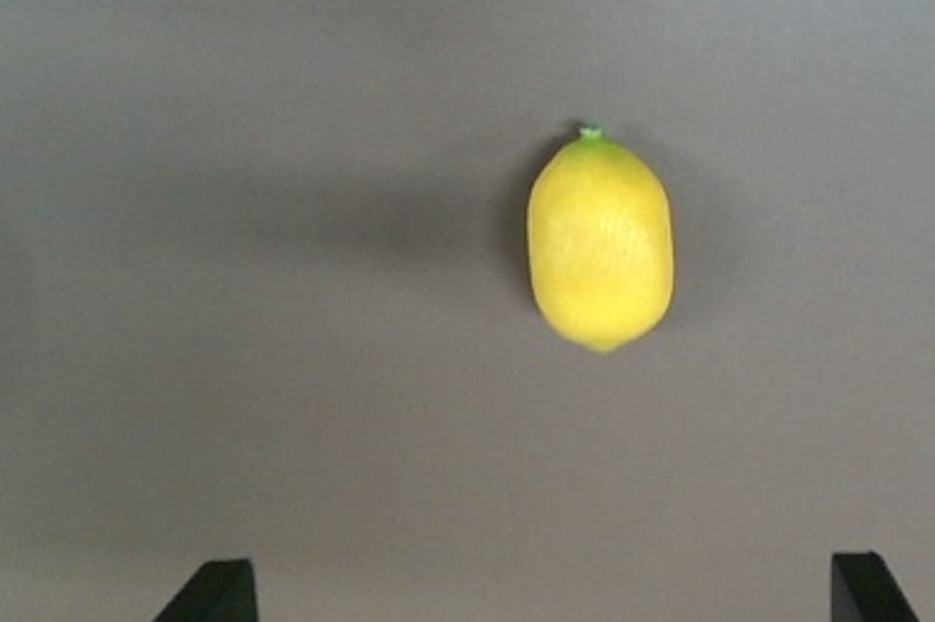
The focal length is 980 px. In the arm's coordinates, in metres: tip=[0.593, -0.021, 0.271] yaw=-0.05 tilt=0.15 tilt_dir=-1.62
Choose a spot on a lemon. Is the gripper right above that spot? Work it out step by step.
Lemon: at (596, 210)
Spot straight below the gripper: (576, 213)
Error right in the image ≈ 0.007 m
Error up in the image ≈ 0.001 m
Image right, in the arm's axes = (cos(yaw), sin(yaw)) = (cos(-0.05), sin(-0.05)) = (0.999, -0.050)
Image up, in the arm's axes = (-sin(yaw), cos(yaw)) = (0.050, 0.999)
Move = error right × image right + error up × image up = 0.007 × (0.999, -0.050) + 0.001 × (0.050, 0.999) = (0.007, 0.001) m
New position = tip + move = (0.593, -0.021) + (0.007, 0.001) = (0.600, -0.020) m
Distance to move = √(0.007² + 0.001²) = 0.007 m
Lined up (within 0.02 m)? 0.007 < 0.02, so yes
